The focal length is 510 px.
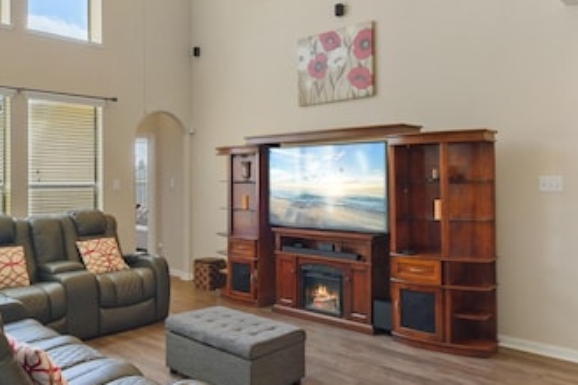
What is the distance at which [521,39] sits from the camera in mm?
4310

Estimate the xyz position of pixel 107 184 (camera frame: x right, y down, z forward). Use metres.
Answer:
(-2.30, -0.10, 6.32)

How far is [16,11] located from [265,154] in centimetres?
319

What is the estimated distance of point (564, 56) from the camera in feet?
13.5

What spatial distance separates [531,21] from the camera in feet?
13.9

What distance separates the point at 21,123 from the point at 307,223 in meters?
3.34

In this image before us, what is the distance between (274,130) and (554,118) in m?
3.01

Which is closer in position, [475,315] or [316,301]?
[475,315]

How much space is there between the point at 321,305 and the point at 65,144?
3.54 metres

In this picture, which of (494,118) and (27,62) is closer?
(494,118)

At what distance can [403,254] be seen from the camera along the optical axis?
4.57 meters

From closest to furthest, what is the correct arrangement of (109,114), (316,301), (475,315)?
1. (475,315)
2. (316,301)
3. (109,114)

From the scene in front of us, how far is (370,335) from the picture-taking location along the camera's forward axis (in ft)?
15.4

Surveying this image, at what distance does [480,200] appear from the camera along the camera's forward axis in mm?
4328

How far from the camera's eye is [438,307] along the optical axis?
4289 mm

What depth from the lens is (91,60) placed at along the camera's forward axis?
6085mm

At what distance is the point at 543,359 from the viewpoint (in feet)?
13.7

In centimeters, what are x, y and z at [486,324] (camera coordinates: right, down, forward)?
(160, 108, 433)

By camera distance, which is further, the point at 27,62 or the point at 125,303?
the point at 27,62

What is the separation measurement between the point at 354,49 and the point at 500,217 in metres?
2.20

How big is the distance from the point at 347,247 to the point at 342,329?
780 millimetres

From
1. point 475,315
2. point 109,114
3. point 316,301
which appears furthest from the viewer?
point 109,114

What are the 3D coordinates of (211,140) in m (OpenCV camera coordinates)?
(-1.08, -0.71, 6.91)
